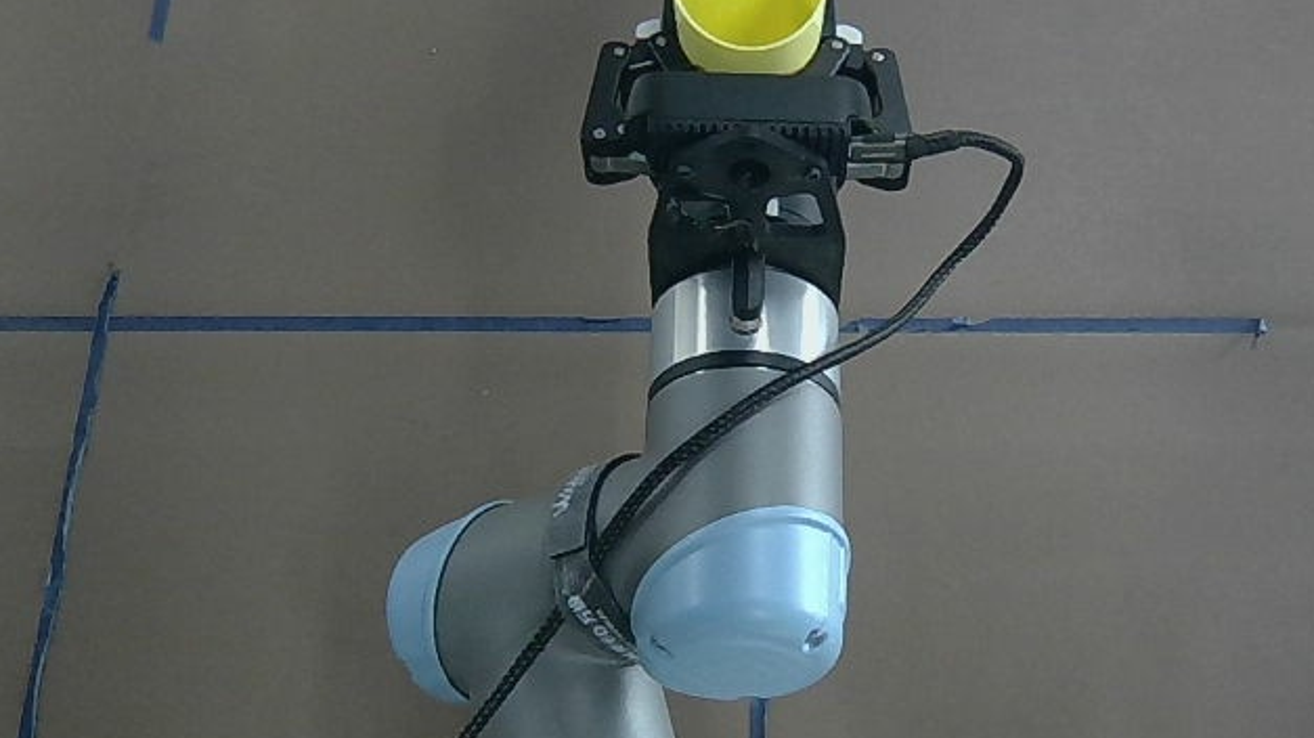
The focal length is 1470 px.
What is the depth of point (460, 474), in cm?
86.2
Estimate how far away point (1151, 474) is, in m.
0.863
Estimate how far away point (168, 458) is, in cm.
86.1
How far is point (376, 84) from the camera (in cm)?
95.8
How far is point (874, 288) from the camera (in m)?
0.905
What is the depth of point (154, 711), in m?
0.811
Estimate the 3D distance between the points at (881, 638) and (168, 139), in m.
0.557
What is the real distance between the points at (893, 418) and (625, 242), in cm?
20.4
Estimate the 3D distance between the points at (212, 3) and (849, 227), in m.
0.451
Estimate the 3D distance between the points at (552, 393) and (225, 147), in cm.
27.6
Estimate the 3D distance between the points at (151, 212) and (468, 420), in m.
0.257
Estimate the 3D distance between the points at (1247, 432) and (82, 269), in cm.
71.6
